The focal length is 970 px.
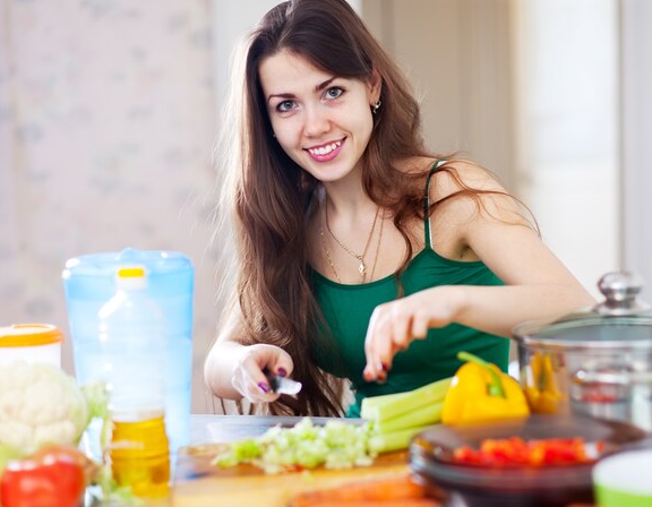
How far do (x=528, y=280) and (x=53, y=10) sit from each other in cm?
269

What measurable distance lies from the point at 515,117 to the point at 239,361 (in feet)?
10.7

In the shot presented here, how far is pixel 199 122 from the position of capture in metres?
3.88

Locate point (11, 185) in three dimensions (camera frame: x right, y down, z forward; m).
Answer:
(-1.21, -0.26, 3.76)

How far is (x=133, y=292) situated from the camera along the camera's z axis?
4.37ft

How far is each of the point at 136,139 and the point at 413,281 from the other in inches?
84.7

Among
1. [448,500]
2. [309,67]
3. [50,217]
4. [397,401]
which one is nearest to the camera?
[448,500]

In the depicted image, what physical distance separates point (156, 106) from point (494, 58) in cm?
163

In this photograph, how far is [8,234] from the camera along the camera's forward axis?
378 cm

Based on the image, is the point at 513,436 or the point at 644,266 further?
the point at 644,266

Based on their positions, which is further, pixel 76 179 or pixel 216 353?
pixel 76 179

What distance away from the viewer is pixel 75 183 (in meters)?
3.83

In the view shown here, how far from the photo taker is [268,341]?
6.53ft

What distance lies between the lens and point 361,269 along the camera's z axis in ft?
6.76

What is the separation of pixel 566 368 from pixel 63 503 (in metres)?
0.60

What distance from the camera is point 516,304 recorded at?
4.98 feet

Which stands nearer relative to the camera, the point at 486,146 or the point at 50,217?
the point at 50,217

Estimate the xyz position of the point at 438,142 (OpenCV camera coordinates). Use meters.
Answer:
(0.51, -0.51, 4.40)

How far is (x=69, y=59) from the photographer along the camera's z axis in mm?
3789

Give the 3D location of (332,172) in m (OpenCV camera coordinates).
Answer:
(0.01, -0.16, 1.94)

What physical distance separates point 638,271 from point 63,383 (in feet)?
11.2

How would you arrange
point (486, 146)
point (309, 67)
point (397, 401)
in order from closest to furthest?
point (397, 401) → point (309, 67) → point (486, 146)

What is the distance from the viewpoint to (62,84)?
12.5ft
